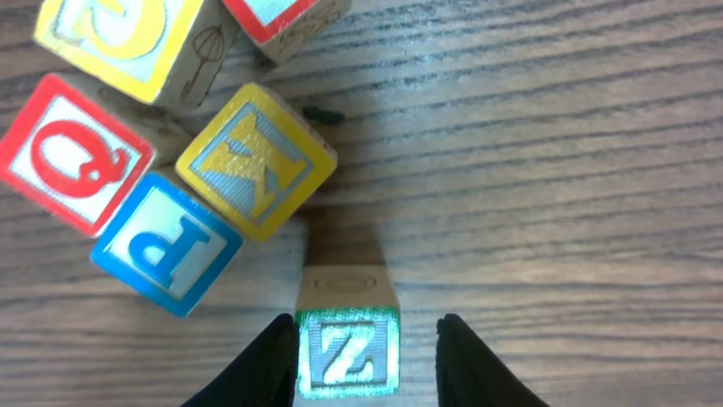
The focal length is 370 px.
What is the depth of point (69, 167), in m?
0.091
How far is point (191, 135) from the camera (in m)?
0.120
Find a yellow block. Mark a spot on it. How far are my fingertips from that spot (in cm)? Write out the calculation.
Where the fingertips would meet: at (359, 334), depth ≈ 9.5 cm
Yellow block: at (257, 162), depth ≈ 9.4 cm
Forward = object depth − fingertip depth = 9.4 − 9.5 = -0.1 cm
Right of the fingertips ≈ -2.6 cm
Down from the fingertips ≈ -4.4 cm
Distance = √(forward² + right² + down²) = √((-0.1)² + (-2.6)² + (-4.4)²) = 5.1 cm
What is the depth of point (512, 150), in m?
0.130
